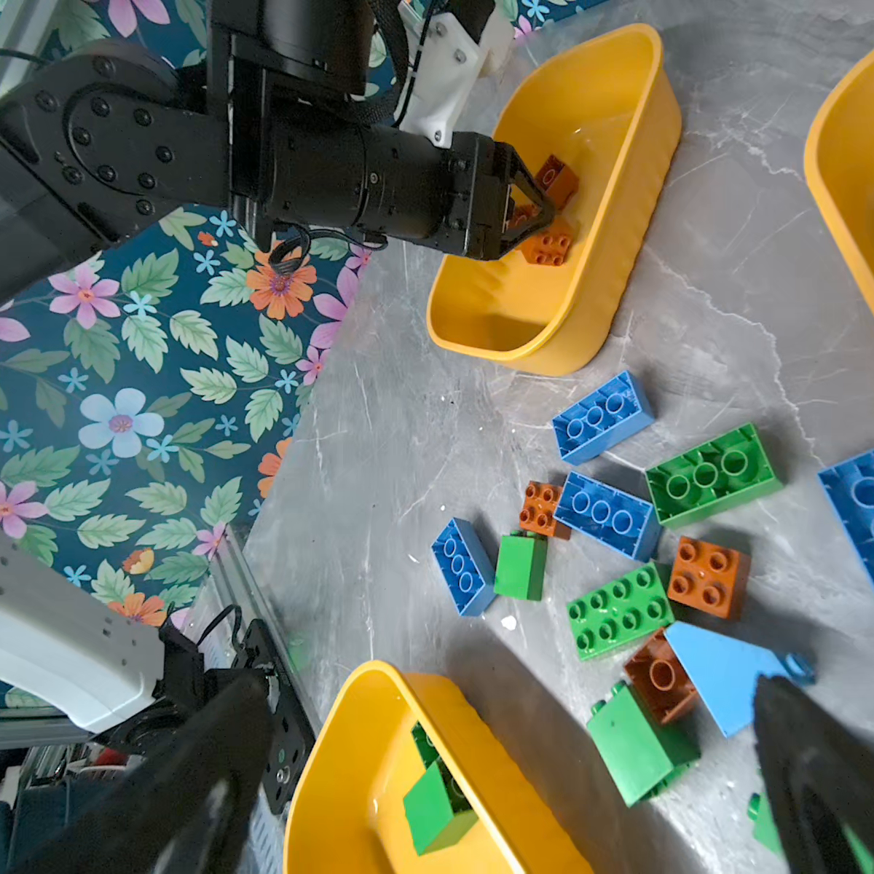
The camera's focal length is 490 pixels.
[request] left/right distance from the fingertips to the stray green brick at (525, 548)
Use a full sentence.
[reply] Measured sideways from the fingers, the position of the stray green brick at (525, 548) is 18 millimeters right.
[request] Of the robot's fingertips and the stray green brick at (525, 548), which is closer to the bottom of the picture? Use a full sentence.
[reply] The robot's fingertips are nearer the bottom of the picture than the stray green brick at (525, 548).
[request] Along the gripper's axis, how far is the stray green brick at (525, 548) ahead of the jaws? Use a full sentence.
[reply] Depth-wise, along the approach, the stray green brick at (525, 548) lies in front of the fingers by 203 millimeters.
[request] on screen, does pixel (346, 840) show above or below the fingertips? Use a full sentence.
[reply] In the image, pixel (346, 840) is below the fingertips.
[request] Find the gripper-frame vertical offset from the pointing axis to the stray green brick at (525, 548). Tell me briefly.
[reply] Go 137 millimeters down.
